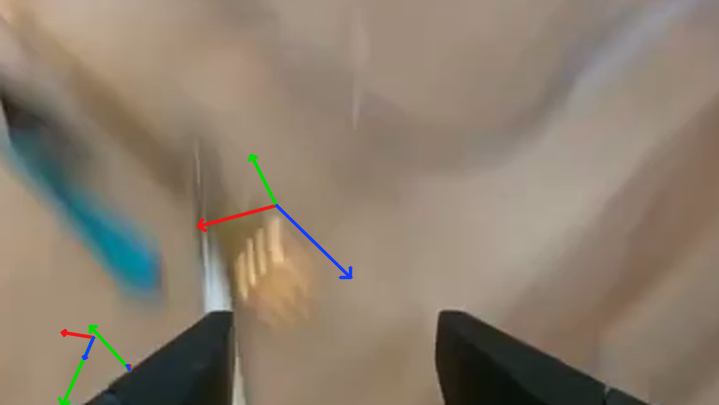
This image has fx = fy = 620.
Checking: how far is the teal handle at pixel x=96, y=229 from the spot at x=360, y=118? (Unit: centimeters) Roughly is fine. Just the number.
12

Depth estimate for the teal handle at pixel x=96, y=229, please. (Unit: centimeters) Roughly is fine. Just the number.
24

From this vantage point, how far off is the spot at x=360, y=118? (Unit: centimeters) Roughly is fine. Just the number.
26

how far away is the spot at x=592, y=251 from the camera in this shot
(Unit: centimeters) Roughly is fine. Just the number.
26

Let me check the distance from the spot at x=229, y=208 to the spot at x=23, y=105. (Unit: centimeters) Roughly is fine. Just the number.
10

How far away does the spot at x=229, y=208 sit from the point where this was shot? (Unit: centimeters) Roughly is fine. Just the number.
25

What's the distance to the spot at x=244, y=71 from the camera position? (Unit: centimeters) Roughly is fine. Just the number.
25

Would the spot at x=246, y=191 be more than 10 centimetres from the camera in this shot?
yes

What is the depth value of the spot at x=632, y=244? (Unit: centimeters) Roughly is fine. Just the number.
26

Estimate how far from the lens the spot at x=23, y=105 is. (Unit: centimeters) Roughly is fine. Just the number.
24

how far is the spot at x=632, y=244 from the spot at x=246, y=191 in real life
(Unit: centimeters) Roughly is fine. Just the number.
16

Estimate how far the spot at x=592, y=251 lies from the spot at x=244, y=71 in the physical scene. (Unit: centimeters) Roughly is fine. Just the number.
16

